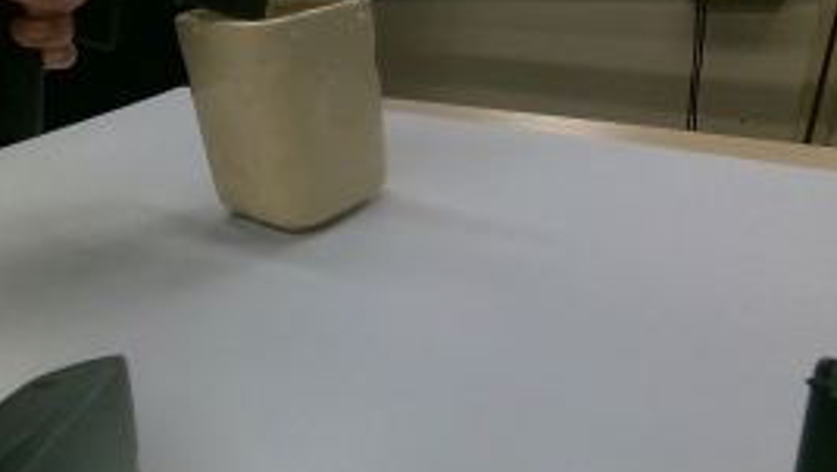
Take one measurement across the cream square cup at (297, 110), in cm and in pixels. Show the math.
Actual span ≈ 9.6 cm
Edge pixels: (202, 130), (380, 94)
Apparent span = √((380 − 202)² + (130 − 94)²) = 182 px
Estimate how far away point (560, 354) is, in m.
0.259
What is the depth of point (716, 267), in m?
0.301
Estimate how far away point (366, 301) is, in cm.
30.4
